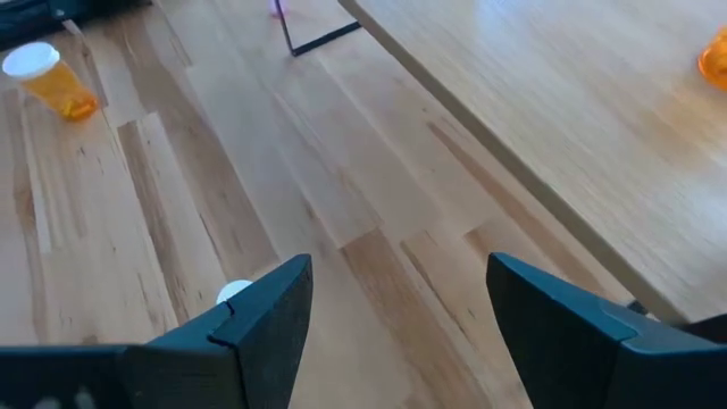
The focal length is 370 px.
Between the white cap at (31,60) and the orange bottle at (708,63), which would min() with key set to pixel x return, the orange bottle at (708,63) or the white cap at (31,60)?

the white cap

Drawing a vertical divider line midway between the orange bottle at (708,63) and the white cap at (31,60), which side of it is the orange bottle at (708,63) on, left or right?

right

